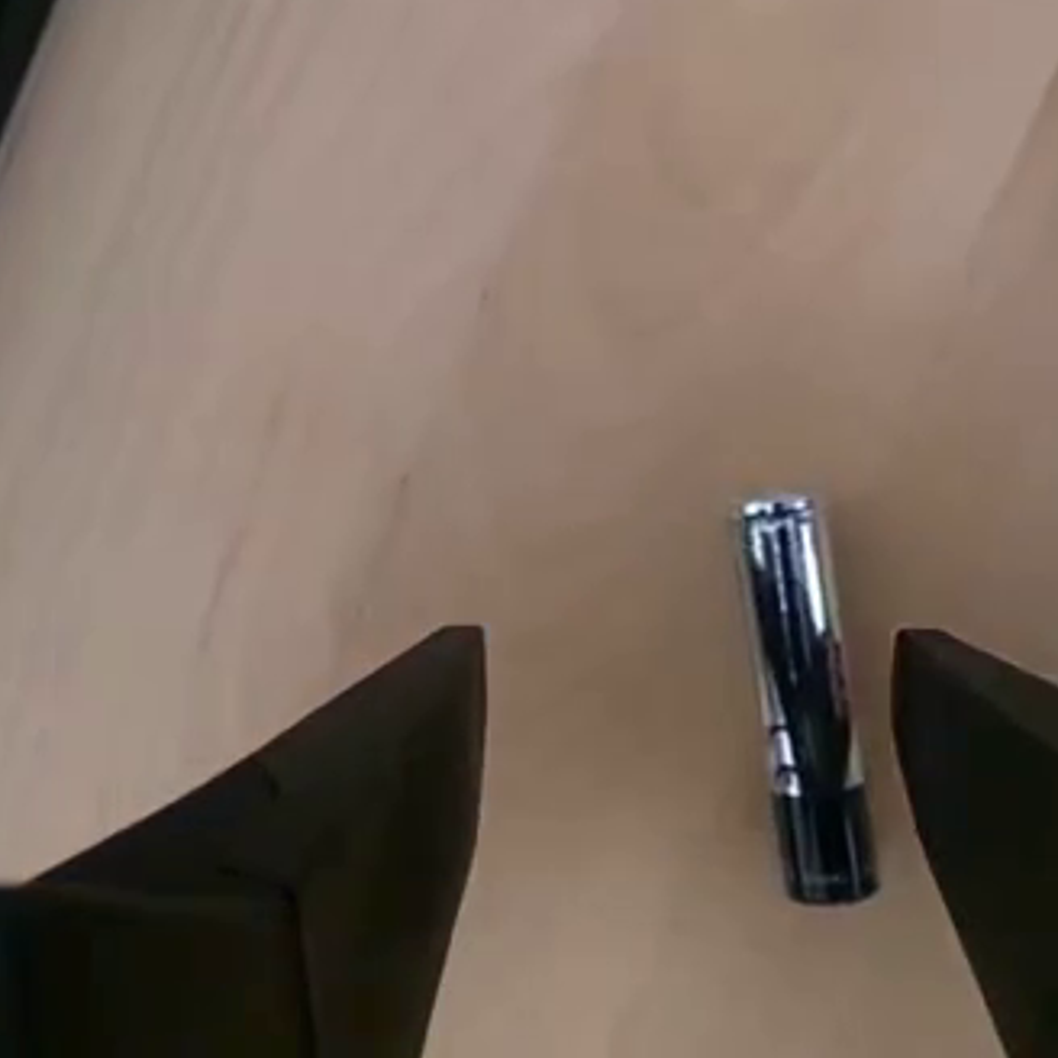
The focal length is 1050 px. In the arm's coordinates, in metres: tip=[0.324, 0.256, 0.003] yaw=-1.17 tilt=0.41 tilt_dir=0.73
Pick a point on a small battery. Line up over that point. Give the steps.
Small battery: at (782, 530)
Where the gripper would land: (713, 668)
Error right in the image ≈ 0.008 m
Error up in the image ≈ 0.015 m
Image right, in the arm's axes = (cos(yaw), sin(yaw)) = (cos(-1.17), sin(-1.17)) = (0.390, -0.921)
Image up, in the arm's axes = (-sin(yaw), cos(yaw)) = (0.921, 0.390)
Move = error right * image right + error up * image up = 0.008 * (0.390, -0.921) + 0.015 * (0.921, 0.390) = (0.017, -0.002) m
Target = tip + move = (0.324, 0.256) + (0.017, -0.002) = (0.341, 0.254) m
Length of the move = sqrt(0.017^2 + (-0.002)^2) = 0.017 m
Lined up already (within 0.02 m)? 0.017 < 0.02, so yes
